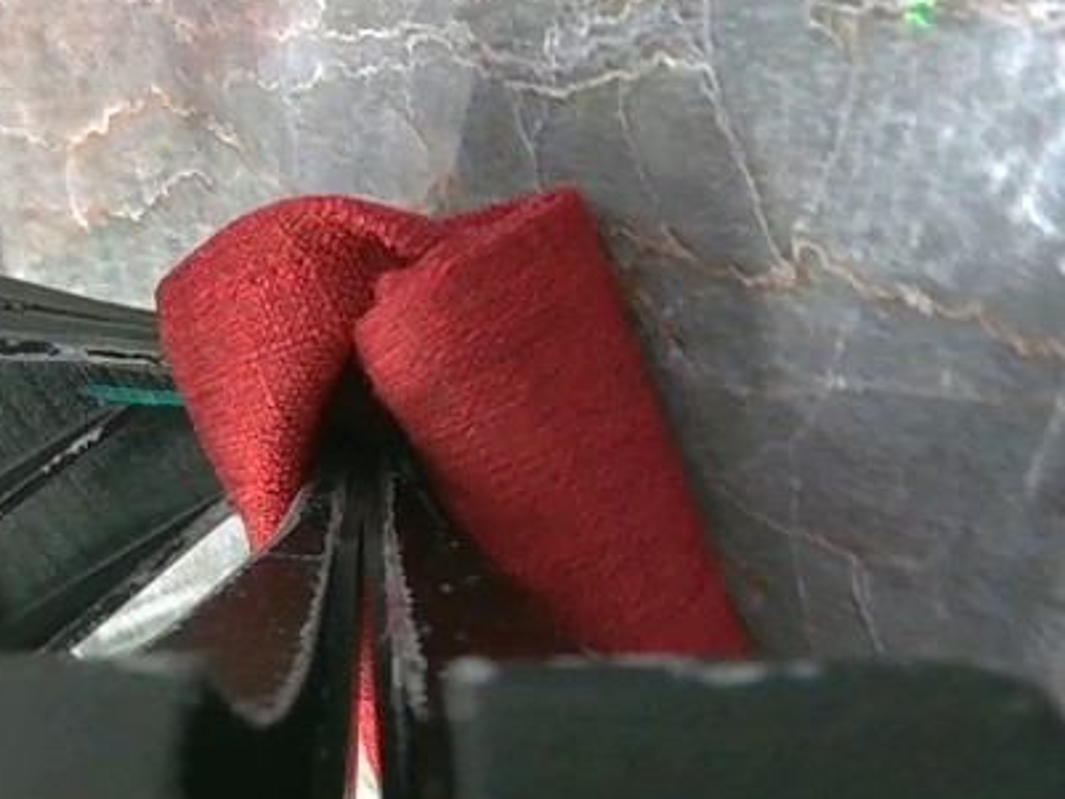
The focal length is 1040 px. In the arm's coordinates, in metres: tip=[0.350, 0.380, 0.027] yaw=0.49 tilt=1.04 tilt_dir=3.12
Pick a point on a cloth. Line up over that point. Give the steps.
Cloth: pixel (482, 322)
Where the gripper would land: (444, 440)
Gap right in the image ≈ 0.030 m
Gap up in the image ≈ 0.035 m
Image right, in the arm's axes = (cos(yaw), sin(yaw)) = (cos(0.49), sin(0.49)) = (0.882, 0.471)
Image up, in the arm's axes = (-sin(yaw), cos(yaw)) = (-0.471, 0.882)
Move = gap right × image right + gap up × image up = 0.030 × (0.882, 0.471) + 0.035 × (-0.471, 0.882) = (0.010, 0.045) m
Goal = tip + move = (0.350, 0.380) + (0.010, 0.045) = (0.360, 0.425) m
Distance to move = √(0.010² + 0.045²) = 0.046 m
Lined up before moving (within 0.02 m)? 0.046 ≥ 0.02, so no
